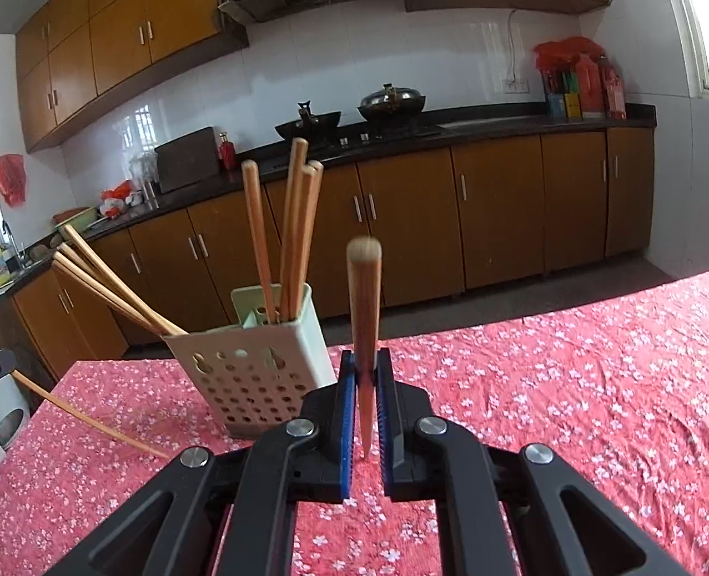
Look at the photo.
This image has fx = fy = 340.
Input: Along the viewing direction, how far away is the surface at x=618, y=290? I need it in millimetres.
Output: 1284 millimetres.
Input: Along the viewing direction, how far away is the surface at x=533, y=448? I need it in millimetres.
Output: 62 millimetres.
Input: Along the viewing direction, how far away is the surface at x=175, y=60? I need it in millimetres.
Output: 1265 millimetres.
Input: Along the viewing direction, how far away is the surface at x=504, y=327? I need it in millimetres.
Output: 397 millimetres.
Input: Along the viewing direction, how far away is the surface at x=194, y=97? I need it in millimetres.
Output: 1602 millimetres.
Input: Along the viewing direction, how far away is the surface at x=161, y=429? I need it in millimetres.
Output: 347 millimetres.
